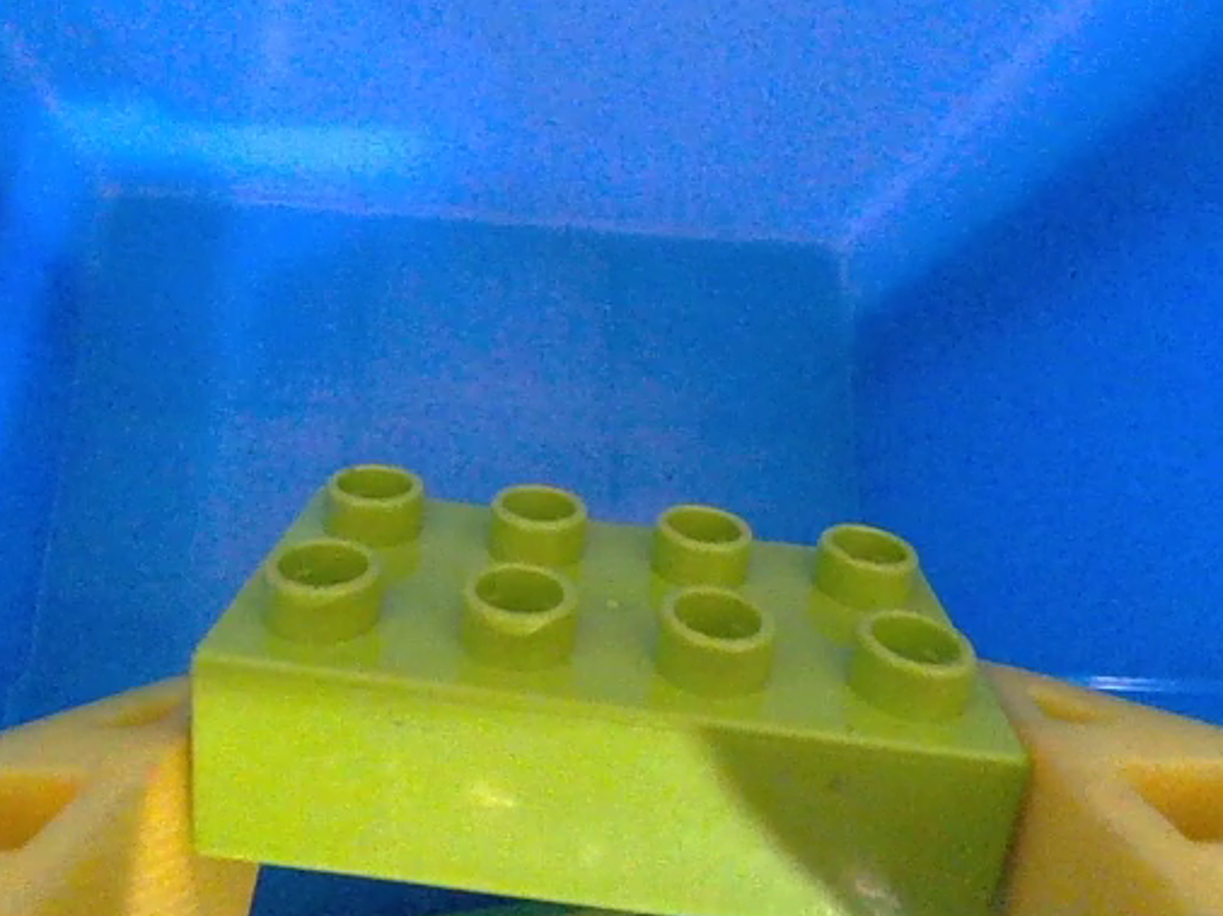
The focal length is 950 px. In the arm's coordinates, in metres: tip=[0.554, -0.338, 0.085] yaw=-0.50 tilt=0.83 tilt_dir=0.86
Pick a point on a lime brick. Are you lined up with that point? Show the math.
Lime brick: pixel (520, 697)
Where the gripper would land if it went straight down: (598, 719)
Error right in the image ~ -0.011 m
Error up in the image ~ 0.002 m
Image right, in the arm's axes = (cos(yaw), sin(yaw)) = (cos(-0.50), sin(-0.50)) = (0.878, -0.479)
Image up, in the arm's axes = (-sin(yaw), cos(yaw)) = (0.479, 0.878)
Move = error right * image right + error up * image up = -0.011 * (0.878, -0.479) + 0.002 * (0.479, 0.878) = (-0.009, 0.007) m
Goal = tip + move = (0.554, -0.338) + (-0.009, 0.007) = (0.545, -0.331) m
Distance to move = sqrt((-0.009)**2 + 0.007**2) = 0.011 m
Lined up (within 0.02 m)? 0.011 < 0.02, so yes
